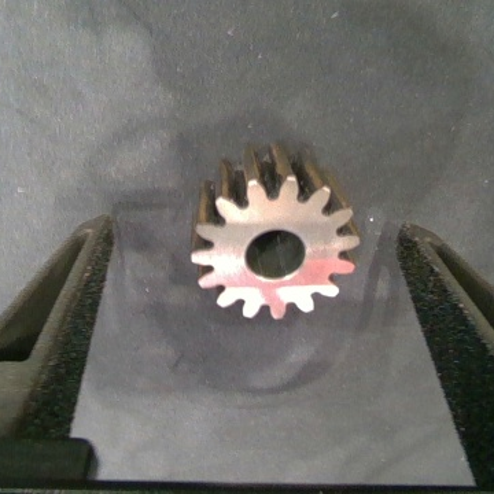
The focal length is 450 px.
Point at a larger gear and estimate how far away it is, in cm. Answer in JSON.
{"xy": [275, 227], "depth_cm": 11.0}
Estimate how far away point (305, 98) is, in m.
0.119
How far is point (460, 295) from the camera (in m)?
0.094
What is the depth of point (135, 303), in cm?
15.4
